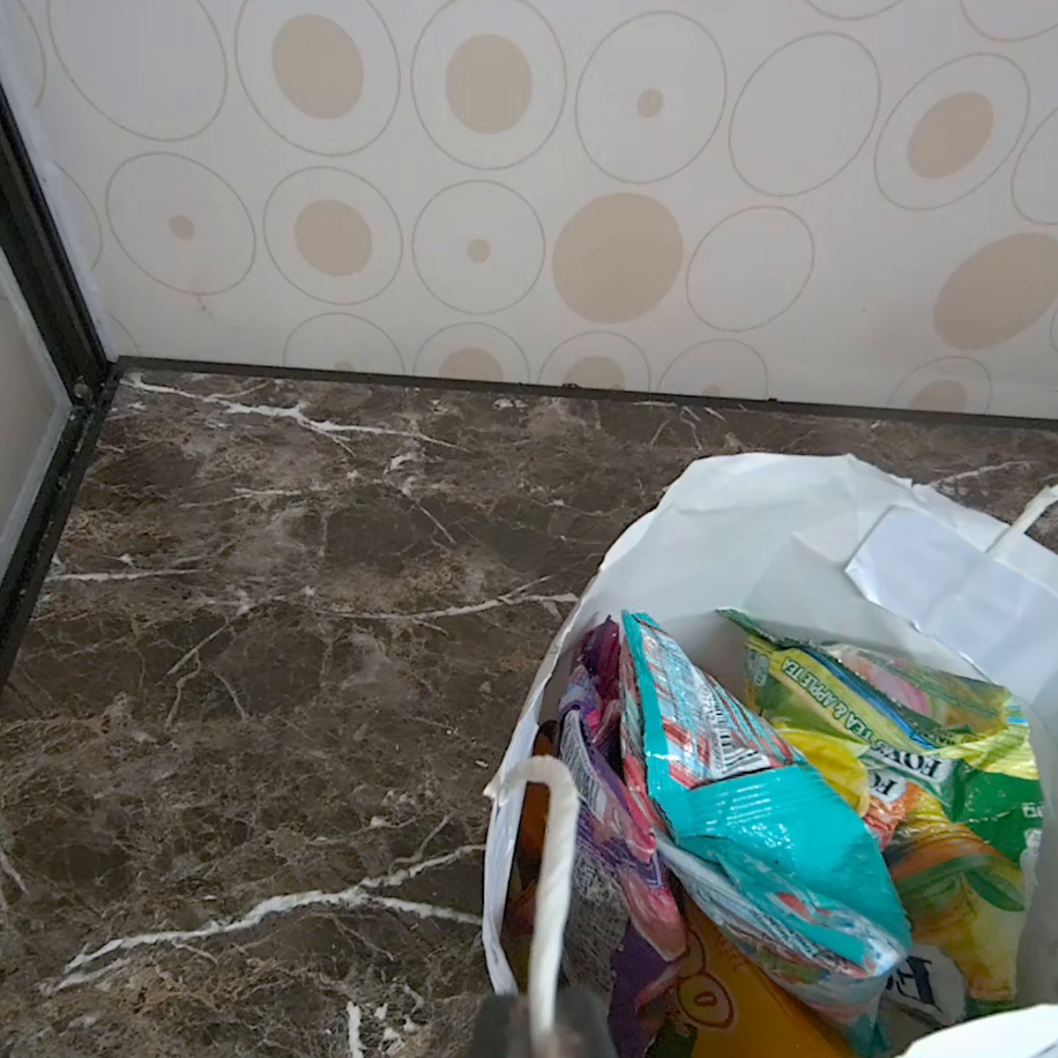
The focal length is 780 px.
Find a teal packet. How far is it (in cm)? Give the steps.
Pixel: (745, 816)
Edge pixels: (690, 897), (815, 772)
Size in pixels = sqrt((815 - 690)^2 + (897 - 772)^2) = 177 px
Physical size: about 5.5 cm
Distance from the camera = focal length * physical size / size in pixels = 780 * 5.5 / 177 = 24.2 cm
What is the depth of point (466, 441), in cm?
62.9
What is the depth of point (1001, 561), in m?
0.263
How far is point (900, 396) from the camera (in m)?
0.745
